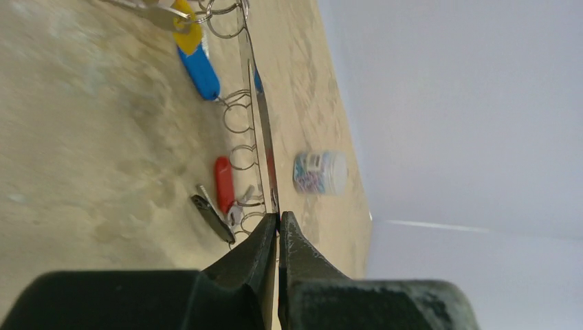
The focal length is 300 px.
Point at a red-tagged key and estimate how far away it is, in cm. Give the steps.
Location: (223, 171)
Opposite edges: (221, 156), (228, 212)
Apparent span = √((228 − 221)² + (212 − 156)²) = 56 px
Physical span ≈ 4.6 cm
Distance = focal length × physical span ÷ apparent span = 300 × 4.6 ÷ 56 = 24.6 cm
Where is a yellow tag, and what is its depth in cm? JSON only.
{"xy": [189, 40], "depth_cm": 19.3}
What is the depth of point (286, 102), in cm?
35.1
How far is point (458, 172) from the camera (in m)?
0.705
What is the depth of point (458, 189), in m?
0.758
